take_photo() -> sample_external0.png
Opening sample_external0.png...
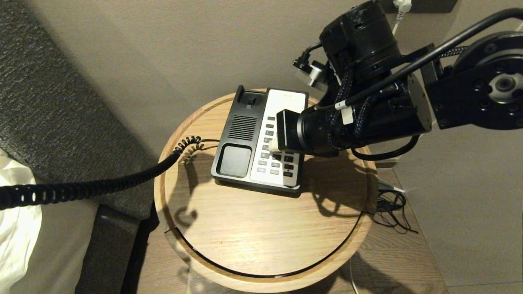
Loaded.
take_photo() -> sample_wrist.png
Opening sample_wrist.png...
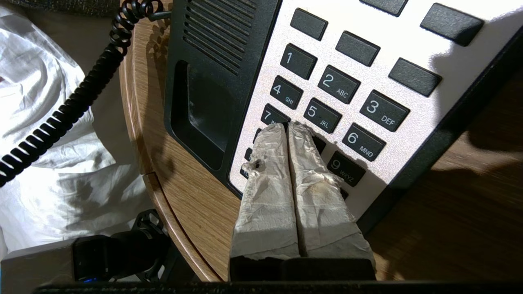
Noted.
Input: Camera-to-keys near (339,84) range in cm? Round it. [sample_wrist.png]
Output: Its depth is about 10 cm.
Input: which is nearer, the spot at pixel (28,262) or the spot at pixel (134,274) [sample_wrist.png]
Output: That would be the spot at pixel (28,262).
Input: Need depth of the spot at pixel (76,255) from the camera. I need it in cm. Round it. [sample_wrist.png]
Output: 41 cm or so.
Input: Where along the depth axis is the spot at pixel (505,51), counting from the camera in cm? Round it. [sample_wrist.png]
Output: I'd estimate 7 cm.
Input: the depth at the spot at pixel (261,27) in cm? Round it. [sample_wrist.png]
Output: Its depth is about 12 cm.
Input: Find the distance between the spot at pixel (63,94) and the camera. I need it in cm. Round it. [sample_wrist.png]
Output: It's about 46 cm away.
